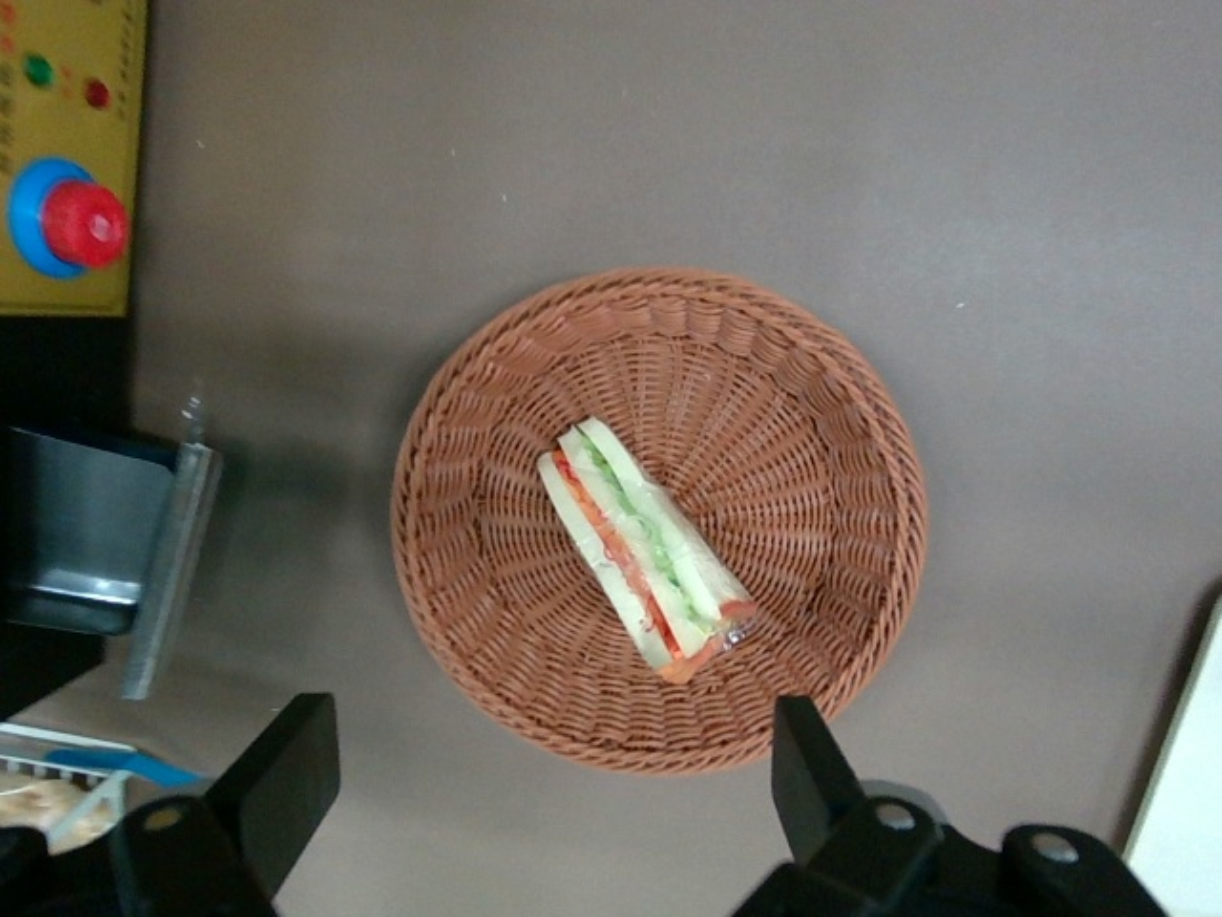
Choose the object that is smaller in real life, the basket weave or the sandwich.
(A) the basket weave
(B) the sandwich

B

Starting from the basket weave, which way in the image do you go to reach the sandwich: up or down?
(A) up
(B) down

B

